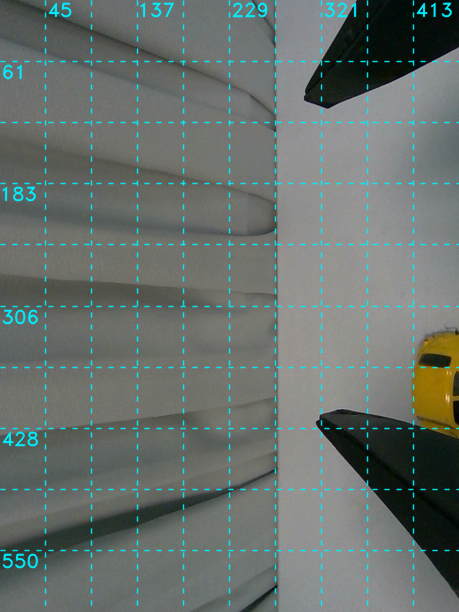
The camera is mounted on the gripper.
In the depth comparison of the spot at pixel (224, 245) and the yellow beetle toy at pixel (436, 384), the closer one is the yellow beetle toy at pixel (436, 384).
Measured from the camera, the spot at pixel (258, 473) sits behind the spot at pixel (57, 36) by 176mm.
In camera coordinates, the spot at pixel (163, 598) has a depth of 434mm.
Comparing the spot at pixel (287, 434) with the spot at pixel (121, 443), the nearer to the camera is the spot at pixel (121, 443).
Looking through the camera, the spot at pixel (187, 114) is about 426mm away.
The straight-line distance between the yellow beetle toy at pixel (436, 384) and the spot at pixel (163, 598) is 389mm.
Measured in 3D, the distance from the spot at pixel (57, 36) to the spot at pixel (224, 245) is 267mm.
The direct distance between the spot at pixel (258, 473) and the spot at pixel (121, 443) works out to 221mm.
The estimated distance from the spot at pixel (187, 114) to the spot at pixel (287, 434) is 429mm.
